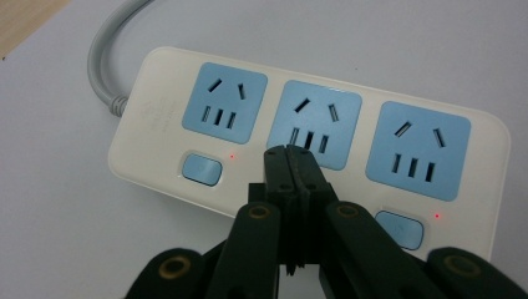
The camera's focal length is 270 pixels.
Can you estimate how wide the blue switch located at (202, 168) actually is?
1.0 centimeters
